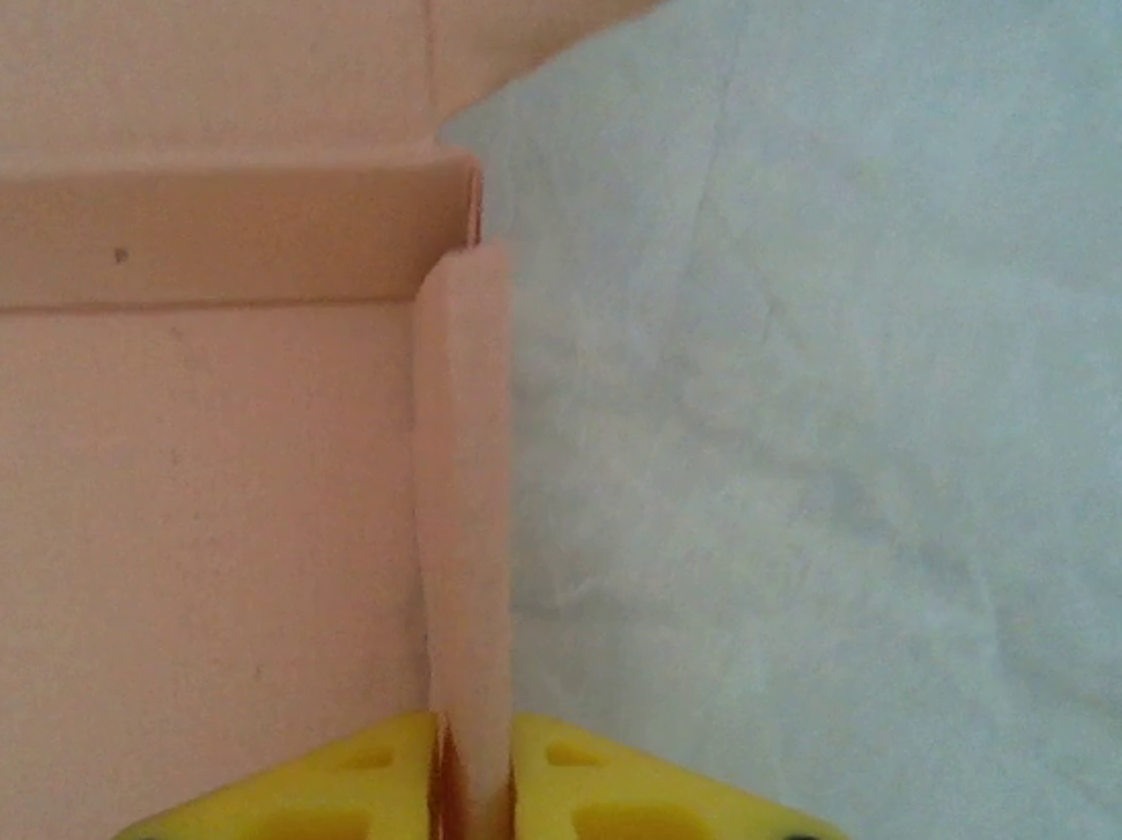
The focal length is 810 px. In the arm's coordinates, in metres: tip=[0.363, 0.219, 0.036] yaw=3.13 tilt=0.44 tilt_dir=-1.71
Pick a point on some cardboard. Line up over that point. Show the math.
Cardboard: at (162, 379)
Spot straight below the gripper: (471, 757)
Offset right in the image ≈ -0.042 m
Offset up in the image ≈ 0.046 m
Image right, in the arm's axes = (cos(yaw), sin(yaw)) = (cos(3.13), sin(3.13)) = (-1.000, 0.012)
Image up, in the arm's axes = (-sin(yaw), cos(yaw)) = (-0.012, -1.000)
Move = offset right × image right + offset up × image up = -0.042 × (-1.000, 0.012) + 0.046 × (-0.012, -1.000) = (0.041, -0.047) m
Goal = tip + move = (0.363, 0.219) + (0.041, -0.047) = (0.404, 0.172) m
Length of the move = √(0.041² + (-0.047)²) = 0.062 m
Lined up to begin with (within 0.02 m)? 0.062 ≥ 0.02, so no
